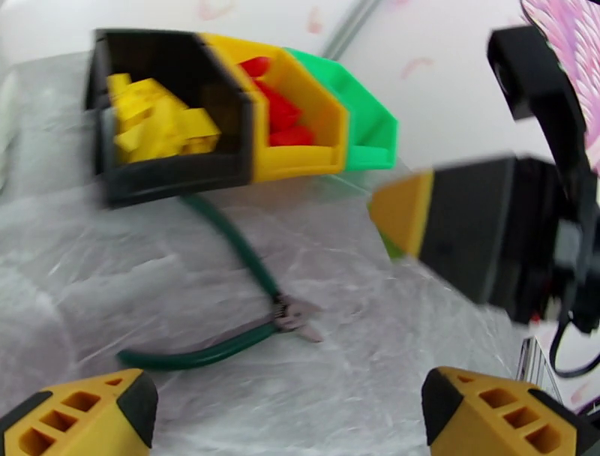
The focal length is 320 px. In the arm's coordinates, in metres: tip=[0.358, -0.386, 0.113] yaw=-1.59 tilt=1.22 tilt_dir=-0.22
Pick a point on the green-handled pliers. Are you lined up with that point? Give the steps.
Green-handled pliers: at (290, 314)
Spot straight below the gripper: (211, 415)
Error right in the picture ≈ 0.048 m
Error up in the picture ≈ 0.077 m
Picture right, in the arm's axes = (cos(yaw), sin(yaw)) = (cos(-1.59), sin(-1.59)) = (-0.019, -1.000)
Picture up, in the arm's axes = (-sin(yaw), cos(yaw)) = (1.000, -0.019)
Move = error right * picture right + error up * picture up = 0.048 * (-0.019, -1.000) + 0.077 * (1.000, -0.019) = (0.076, -0.049) m
New position = tip + move = (0.358, -0.386) + (0.076, -0.049) = (0.434, -0.435) m
Length of the move = sqrt(0.076^2 + (-0.049)^2) = 0.090 m
Lined up (within 0.02 m)? 0.090 >= 0.02, so no
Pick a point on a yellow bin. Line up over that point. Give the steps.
Yellow bin: at (325, 116)
Spot straight below the gripper: (211, 415)
Error right in the picture ≈ 0.063 m
Error up in the picture ≈ 0.282 m
Picture right, in the arm's axes = (cos(yaw), sin(yaw)) = (cos(-1.59), sin(-1.59)) = (-0.019, -1.000)
Picture up, in the arm's axes = (-sin(yaw), cos(yaw)) = (1.000, -0.019)
Move = error right * picture right + error up * picture up = 0.063 * (-0.019, -1.000) + 0.282 * (1.000, -0.019) = (0.281, -0.068) m
New position = tip + move = (0.358, -0.386) + (0.281, -0.068) = (0.639, -0.454) m
Length of the move = sqrt(0.281^2 + (-0.068)^2) = 0.289 m
Lined up before moving (within 0.02 m)? 0.289 >= 0.02, so no
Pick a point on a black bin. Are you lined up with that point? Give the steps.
Black bin: at (178, 59)
Spot straight below the gripper: (211, 415)
Error right in the picture ≈ -0.109 m
Error up in the picture ≈ 0.298 m
Picture right, in the arm's axes = (cos(yaw), sin(yaw)) = (cos(-1.59), sin(-1.59)) = (-0.019, -1.000)
Picture up, in the arm's axes = (-sin(yaw), cos(yaw)) = (1.000, -0.019)
Move = error right * picture right + error up * picture up = -0.109 * (-0.019, -1.000) + 0.298 * (1.000, -0.019) = (0.300, 0.103) m
New position = tip + move = (0.358, -0.386) + (0.300, 0.103) = (0.658, -0.283) m
Length of the move = sqrt(0.300^2 + 0.103^2) = 0.317 m
Lined up (within 0.02 m)? 0.317 >= 0.02, so no
